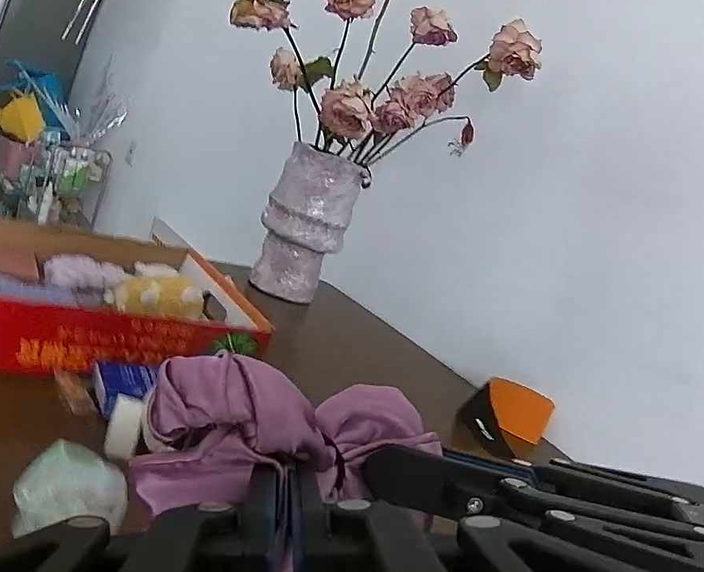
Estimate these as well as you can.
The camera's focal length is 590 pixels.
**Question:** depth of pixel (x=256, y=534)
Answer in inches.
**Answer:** 3.7 in.

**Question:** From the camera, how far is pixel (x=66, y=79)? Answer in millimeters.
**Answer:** 2800 mm.

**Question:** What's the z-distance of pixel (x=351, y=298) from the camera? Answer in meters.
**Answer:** 1.136 m.

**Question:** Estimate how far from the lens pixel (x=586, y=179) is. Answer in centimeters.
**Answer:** 82.0 cm.

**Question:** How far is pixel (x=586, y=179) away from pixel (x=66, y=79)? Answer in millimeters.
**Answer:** 2883 mm.

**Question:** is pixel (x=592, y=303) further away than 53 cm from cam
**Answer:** Yes.

